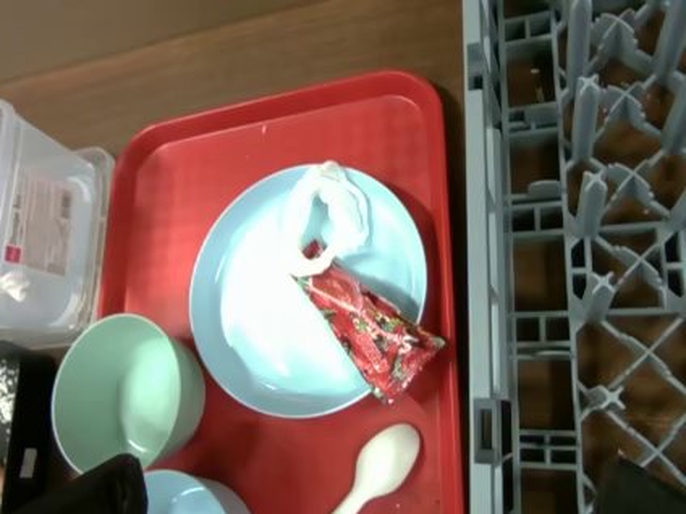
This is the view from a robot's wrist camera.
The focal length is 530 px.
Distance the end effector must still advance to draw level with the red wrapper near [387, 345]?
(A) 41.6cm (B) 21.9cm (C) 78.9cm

(B) 21.9cm

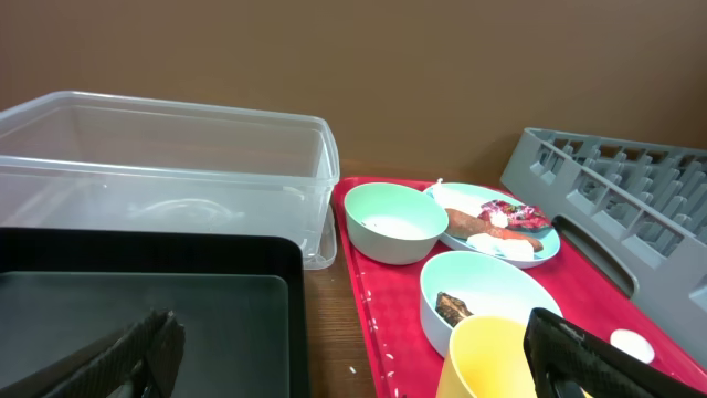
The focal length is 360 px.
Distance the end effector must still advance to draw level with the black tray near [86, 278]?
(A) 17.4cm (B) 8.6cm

(A) 17.4cm

